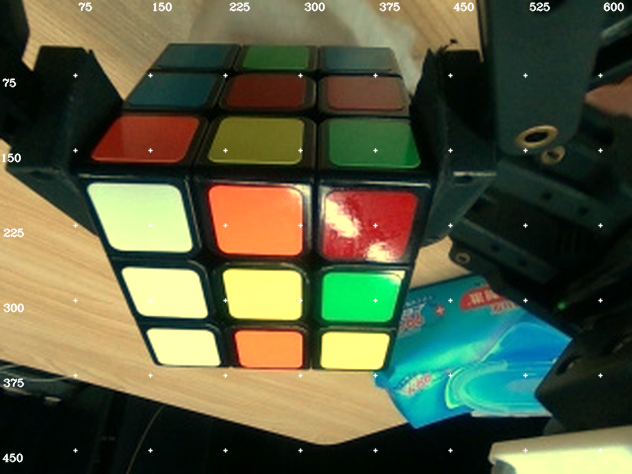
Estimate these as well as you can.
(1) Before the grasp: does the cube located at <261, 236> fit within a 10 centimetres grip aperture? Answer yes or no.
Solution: yes
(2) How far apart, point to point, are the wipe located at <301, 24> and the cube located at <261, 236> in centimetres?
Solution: About 9.2 centimetres apart.
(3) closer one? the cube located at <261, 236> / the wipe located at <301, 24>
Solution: It looks like the cube is nearer.
